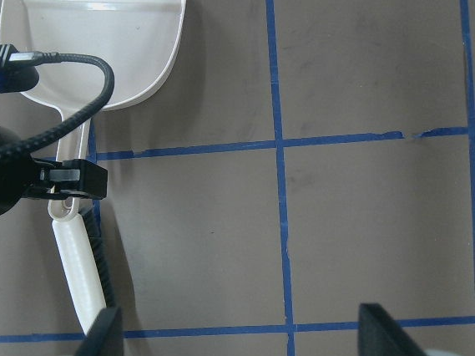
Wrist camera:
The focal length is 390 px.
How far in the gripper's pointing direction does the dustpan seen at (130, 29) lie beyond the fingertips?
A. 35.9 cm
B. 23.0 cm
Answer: A.
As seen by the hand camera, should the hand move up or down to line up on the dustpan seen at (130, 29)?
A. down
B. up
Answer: B.
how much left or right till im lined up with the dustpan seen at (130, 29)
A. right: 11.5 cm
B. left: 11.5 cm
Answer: B.
